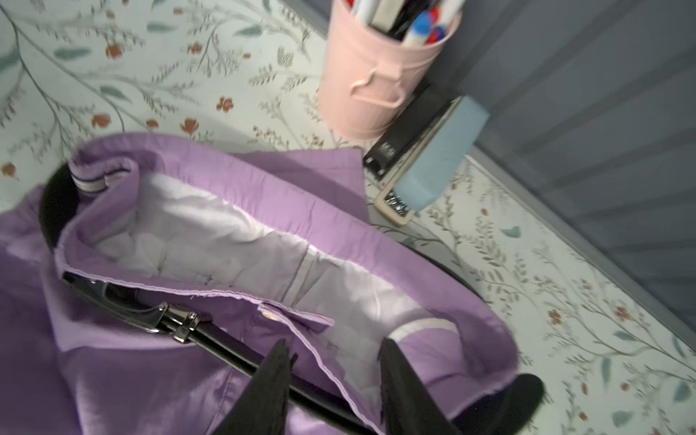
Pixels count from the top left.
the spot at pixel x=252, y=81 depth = 0.261 m.
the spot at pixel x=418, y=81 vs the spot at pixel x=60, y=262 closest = The spot at pixel x=60, y=262.
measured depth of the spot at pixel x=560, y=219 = 0.296 m.
